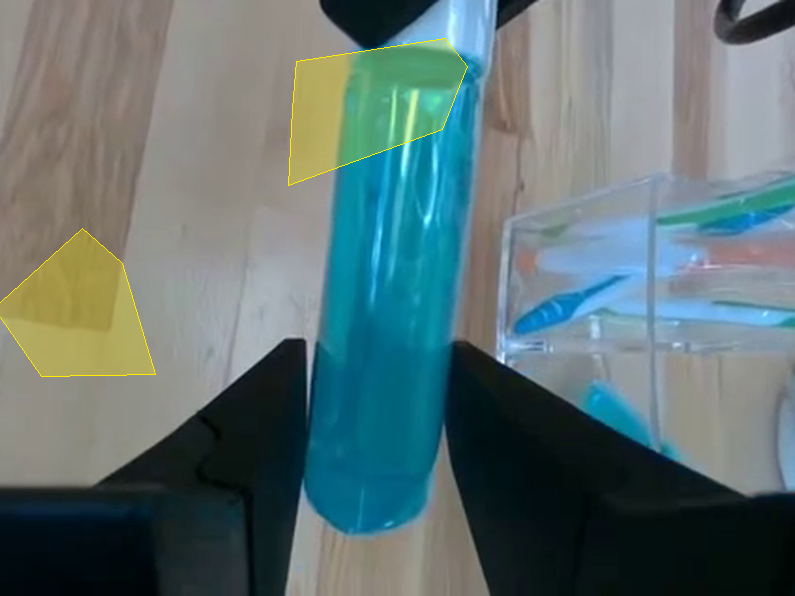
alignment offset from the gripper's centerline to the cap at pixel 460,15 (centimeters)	1.0 to the right and 5.8 up
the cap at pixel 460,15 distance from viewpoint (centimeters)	8.6
